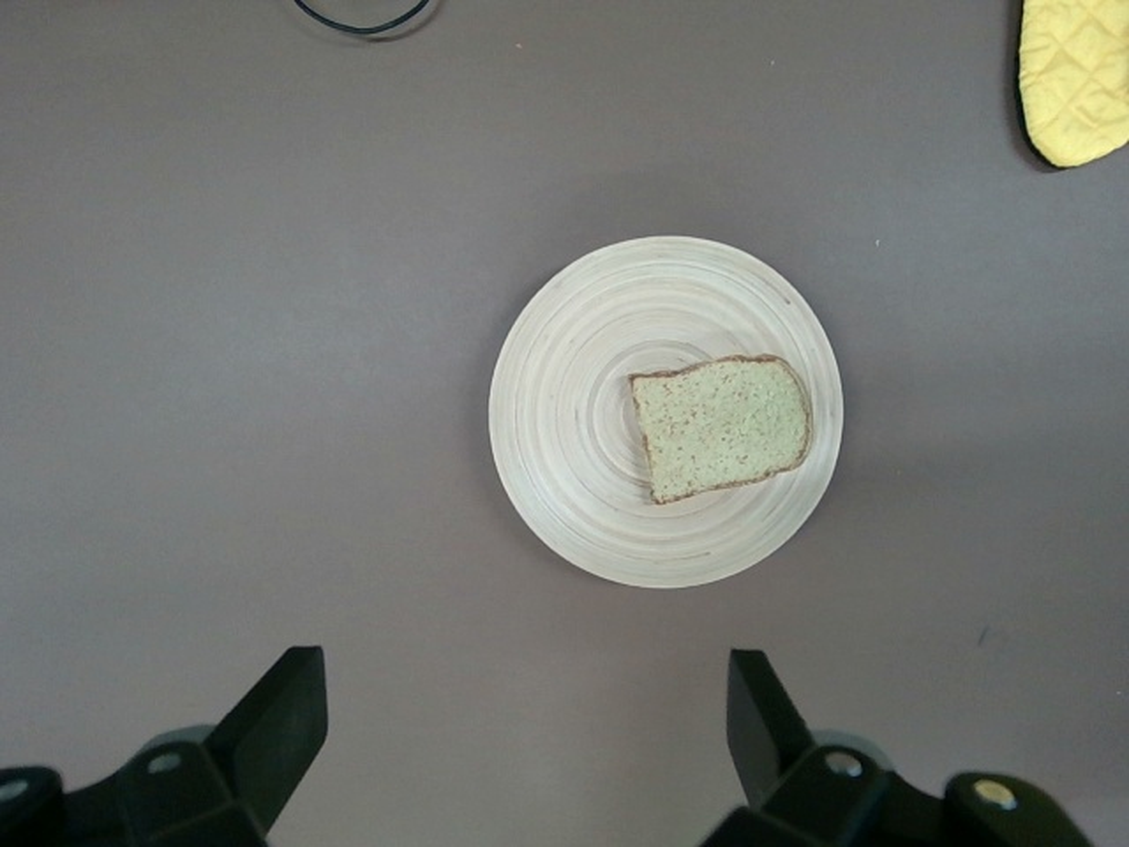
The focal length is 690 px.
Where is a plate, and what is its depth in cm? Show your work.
Position in the image: (648, 304)
Opposite edges: (489, 412), (842, 412)
Span in the image = 842 - 489 = 353 px
True span ≈ 30.0 cm
Distance = focal length · true span / span in the image = 690 · 30.0 / 353 = 58.6 cm
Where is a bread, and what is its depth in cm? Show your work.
Position in the image: (724, 422)
Opposite edges: (642, 440), (810, 408)
Span in the image = √((810 - 642)² + (440 - 408)²) = 171 px
True span ≈ 14.3 cm
Distance = focal length · true span / span in the image = 690 · 14.3 / 171 = 57.7 cm
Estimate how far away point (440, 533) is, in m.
0.644
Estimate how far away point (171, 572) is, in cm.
65.6
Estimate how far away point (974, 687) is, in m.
0.643
